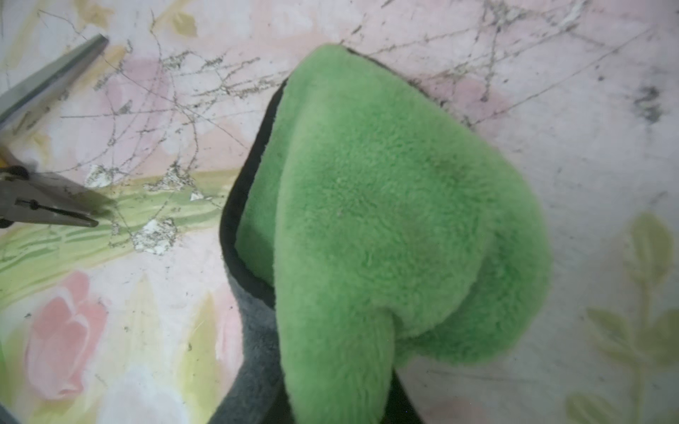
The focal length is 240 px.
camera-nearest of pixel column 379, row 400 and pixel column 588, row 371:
pixel column 379, row 400
